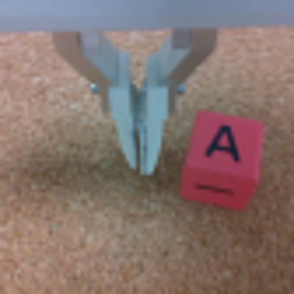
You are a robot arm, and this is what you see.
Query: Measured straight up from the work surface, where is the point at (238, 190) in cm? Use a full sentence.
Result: The point at (238, 190) is 2.1 centimetres above the work surface.
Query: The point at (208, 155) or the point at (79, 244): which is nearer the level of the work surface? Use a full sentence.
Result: The one that's lower is the point at (79, 244).
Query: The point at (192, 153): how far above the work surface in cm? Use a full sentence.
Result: The point at (192, 153) is 3.4 centimetres above the work surface.
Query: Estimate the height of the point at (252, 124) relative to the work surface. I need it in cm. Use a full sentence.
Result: Measured up from the work surface, the point at (252, 124) is at 3.4 centimetres.
